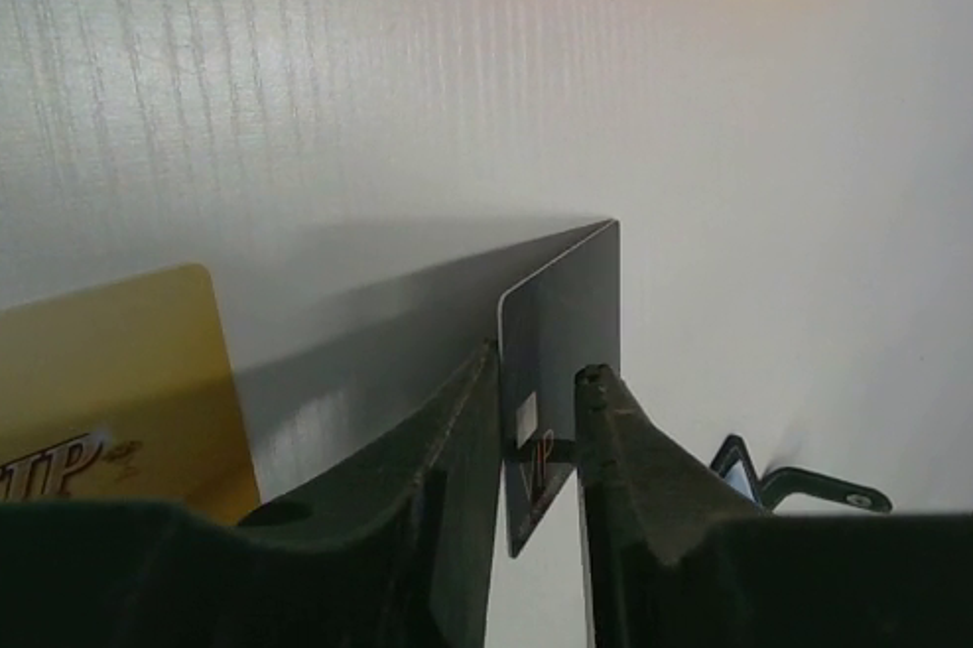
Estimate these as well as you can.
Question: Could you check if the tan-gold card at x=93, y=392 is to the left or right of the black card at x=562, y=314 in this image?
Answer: Left

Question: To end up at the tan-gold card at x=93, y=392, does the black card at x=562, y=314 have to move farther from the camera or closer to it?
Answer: Closer

